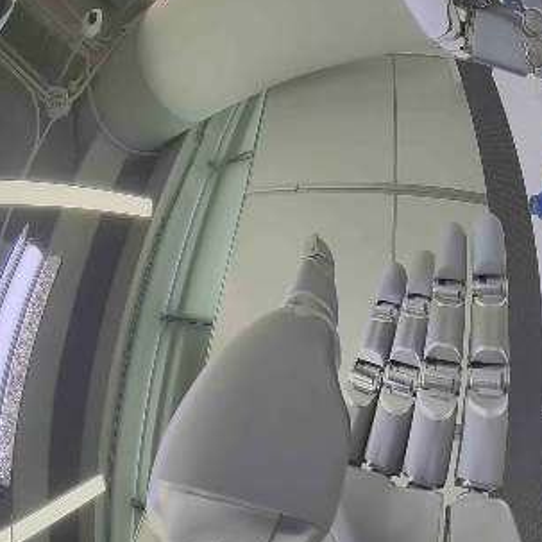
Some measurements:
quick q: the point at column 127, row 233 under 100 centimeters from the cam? no
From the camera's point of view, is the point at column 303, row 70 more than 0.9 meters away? yes
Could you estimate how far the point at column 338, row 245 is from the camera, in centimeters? 100.8 centimeters
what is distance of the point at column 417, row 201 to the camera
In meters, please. 0.888 meters
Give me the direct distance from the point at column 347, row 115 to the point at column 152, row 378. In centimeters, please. 173.7 centimeters
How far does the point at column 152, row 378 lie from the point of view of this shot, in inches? 58.7 inches
